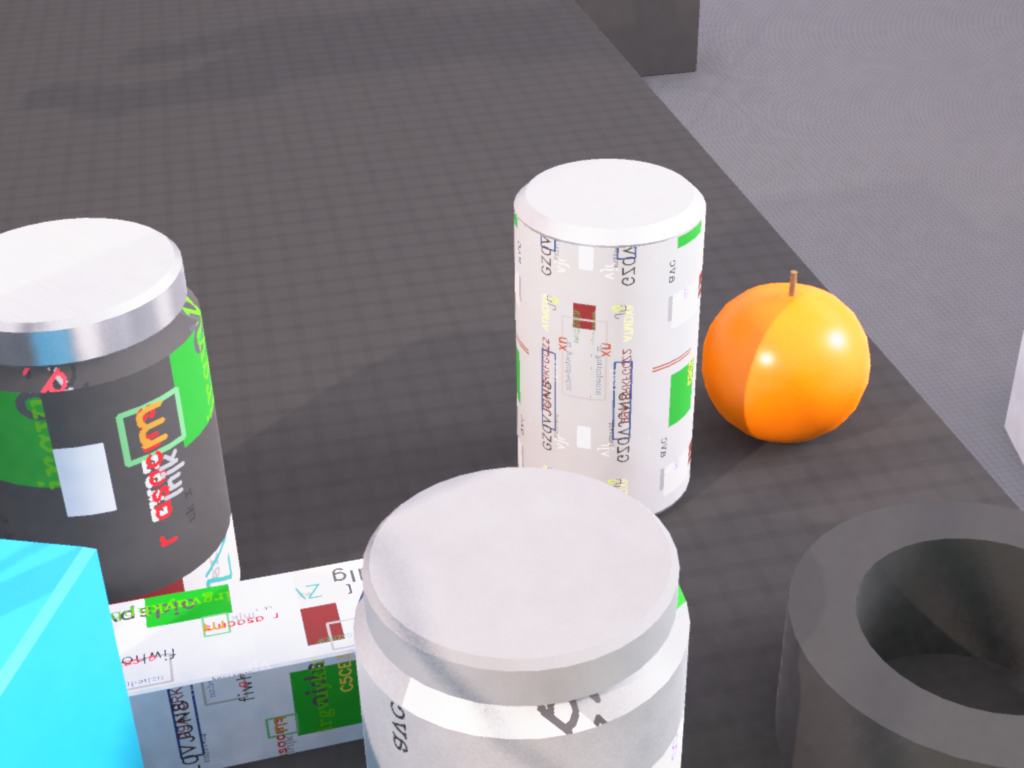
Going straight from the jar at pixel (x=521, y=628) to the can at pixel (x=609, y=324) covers 16.6 cm.
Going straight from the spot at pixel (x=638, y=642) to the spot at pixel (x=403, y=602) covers 5.7 cm.
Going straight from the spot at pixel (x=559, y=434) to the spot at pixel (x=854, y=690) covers 15.7 cm.
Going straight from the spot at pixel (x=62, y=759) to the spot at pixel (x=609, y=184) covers 27.1 cm.
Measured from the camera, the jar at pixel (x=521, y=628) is 33.4 cm away.
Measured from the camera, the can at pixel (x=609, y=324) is 47.8 cm away.
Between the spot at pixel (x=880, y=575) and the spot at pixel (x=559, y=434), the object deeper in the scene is the spot at pixel (x=559, y=434).
